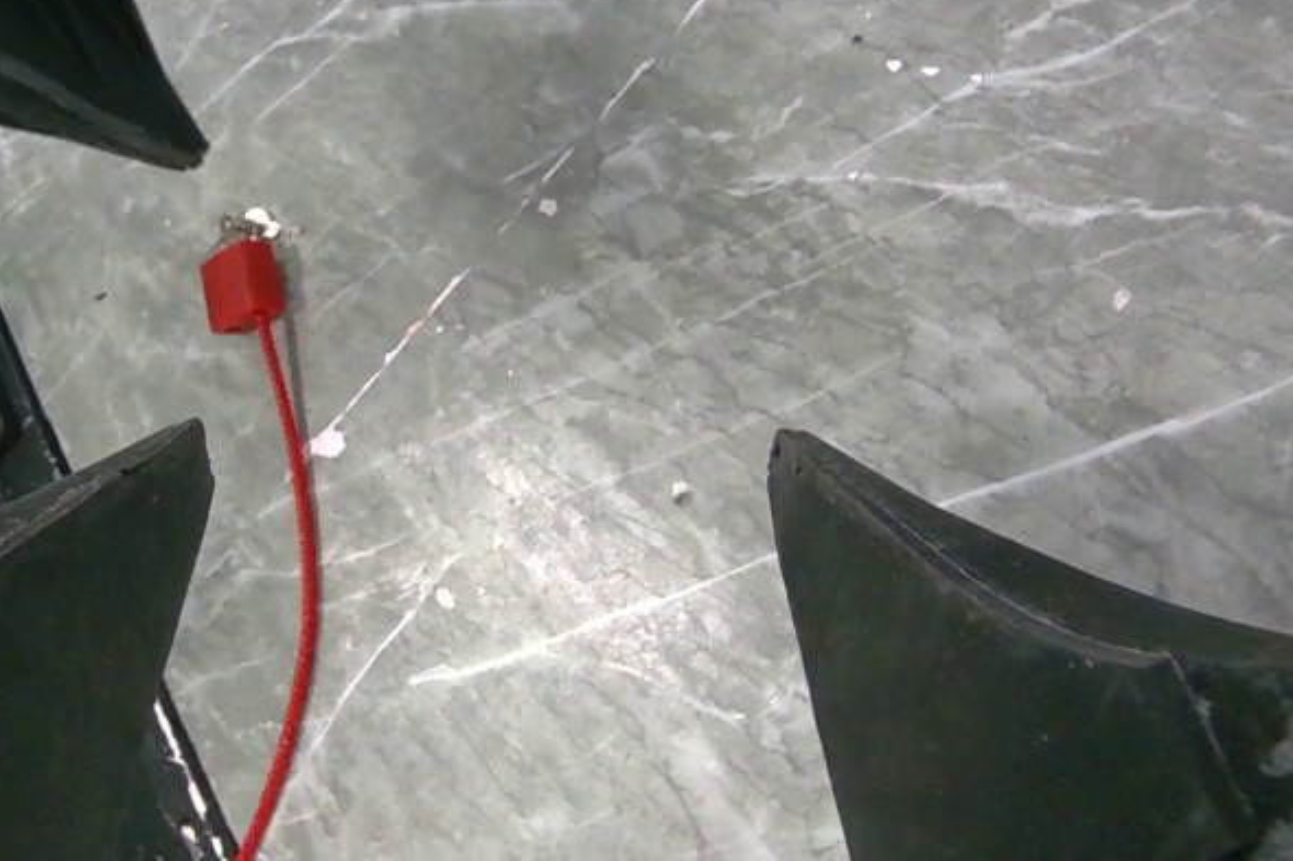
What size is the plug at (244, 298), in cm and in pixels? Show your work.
True size ~ 4.0 cm
Opposite edges: (236, 236), (249, 332)
Size in pixels = sqrt((249 - 236)**2 + (332 - 236)**2) = 97 px
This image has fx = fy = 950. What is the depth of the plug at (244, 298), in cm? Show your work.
Depth = focal length * true size / size in pixels = 950 * 4.0 / 97 = 39.2 cm
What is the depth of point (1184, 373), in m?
0.23
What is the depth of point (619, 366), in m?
0.32
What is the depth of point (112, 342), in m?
0.46
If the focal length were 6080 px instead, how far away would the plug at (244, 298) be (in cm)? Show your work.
Depth = focal length * true size / size in pixels = 6080 * 4.0 / 97 = 250.7 cm
